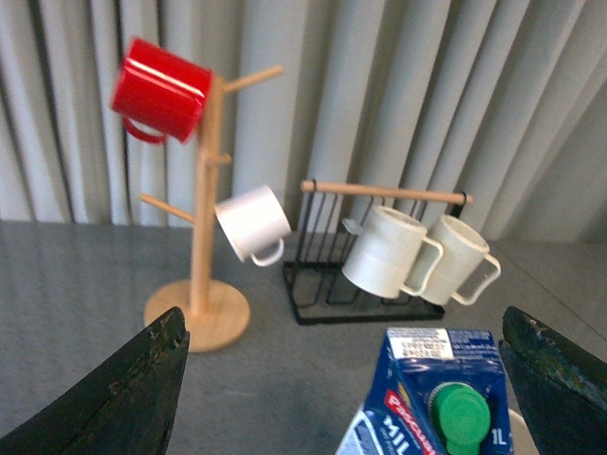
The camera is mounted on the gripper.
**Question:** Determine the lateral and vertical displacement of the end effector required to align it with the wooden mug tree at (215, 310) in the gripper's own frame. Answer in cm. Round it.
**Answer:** 12 to the left and 25 down

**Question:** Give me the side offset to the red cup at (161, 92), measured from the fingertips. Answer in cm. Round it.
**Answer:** 12 to the left

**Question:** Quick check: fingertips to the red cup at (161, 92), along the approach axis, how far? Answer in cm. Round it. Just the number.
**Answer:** 24

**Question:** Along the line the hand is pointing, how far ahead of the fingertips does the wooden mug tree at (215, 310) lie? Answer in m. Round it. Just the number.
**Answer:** 0.28

